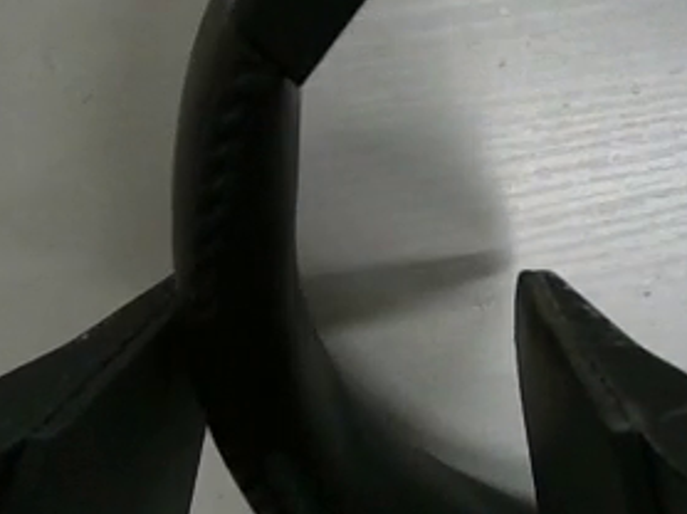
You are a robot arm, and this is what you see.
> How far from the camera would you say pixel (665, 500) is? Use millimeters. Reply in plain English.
Pixel (665, 500) sits about 71 mm away.
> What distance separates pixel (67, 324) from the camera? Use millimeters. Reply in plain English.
Pixel (67, 324) sits about 159 mm away.
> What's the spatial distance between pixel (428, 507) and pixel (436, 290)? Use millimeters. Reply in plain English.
35 mm or so.
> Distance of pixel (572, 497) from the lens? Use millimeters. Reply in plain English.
Around 104 mm.
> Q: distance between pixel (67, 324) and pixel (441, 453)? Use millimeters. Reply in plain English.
The distance is about 69 mm.
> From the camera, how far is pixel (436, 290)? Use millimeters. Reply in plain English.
Roughly 162 mm.
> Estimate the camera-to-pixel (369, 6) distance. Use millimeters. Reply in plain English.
140 mm from the camera.
